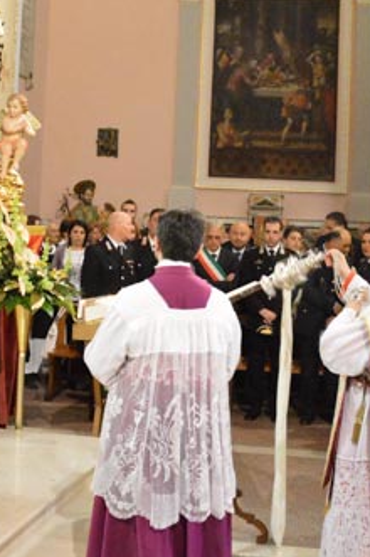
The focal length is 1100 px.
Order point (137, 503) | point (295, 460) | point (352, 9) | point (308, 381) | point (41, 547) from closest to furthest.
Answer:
point (137, 503), point (41, 547), point (295, 460), point (308, 381), point (352, 9)

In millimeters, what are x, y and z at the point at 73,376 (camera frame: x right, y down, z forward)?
(-929, 801, 9200)

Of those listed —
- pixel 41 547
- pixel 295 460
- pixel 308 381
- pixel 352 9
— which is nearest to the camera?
pixel 41 547

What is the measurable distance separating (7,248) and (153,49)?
7925mm

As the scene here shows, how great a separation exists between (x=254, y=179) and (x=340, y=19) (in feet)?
7.33

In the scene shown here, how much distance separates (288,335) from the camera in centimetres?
502

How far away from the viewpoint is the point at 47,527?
4947 millimetres

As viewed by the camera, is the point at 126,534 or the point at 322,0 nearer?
the point at 126,534

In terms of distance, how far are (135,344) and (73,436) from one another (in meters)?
2.78

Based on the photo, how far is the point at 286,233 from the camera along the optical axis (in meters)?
9.77

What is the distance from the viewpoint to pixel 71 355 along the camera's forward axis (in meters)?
8.42

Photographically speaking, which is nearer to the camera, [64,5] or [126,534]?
[126,534]

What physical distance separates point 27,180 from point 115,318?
970 cm

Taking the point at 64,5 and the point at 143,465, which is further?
the point at 64,5

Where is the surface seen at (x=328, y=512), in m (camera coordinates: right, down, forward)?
(0.54, 0.88, 4.33)

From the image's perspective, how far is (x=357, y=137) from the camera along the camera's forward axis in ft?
43.6

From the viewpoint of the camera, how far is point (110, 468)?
382 cm

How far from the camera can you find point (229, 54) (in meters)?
13.5

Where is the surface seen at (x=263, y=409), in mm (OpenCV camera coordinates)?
(632, 1058, 9178)

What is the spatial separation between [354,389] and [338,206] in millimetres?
9178

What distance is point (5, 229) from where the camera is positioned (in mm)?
6336

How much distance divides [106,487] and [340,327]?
1.08 m

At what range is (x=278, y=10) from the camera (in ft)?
44.0
